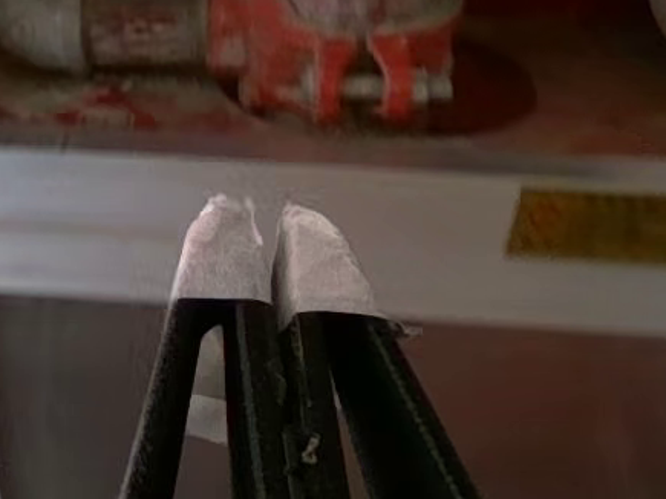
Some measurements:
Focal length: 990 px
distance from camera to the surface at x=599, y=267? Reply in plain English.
I'd say 0.422 m.
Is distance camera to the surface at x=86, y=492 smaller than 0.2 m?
No
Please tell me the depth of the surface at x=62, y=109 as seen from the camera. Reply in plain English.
Roughly 0.442 m.
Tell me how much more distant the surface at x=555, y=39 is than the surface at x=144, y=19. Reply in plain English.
About 0.085 m.
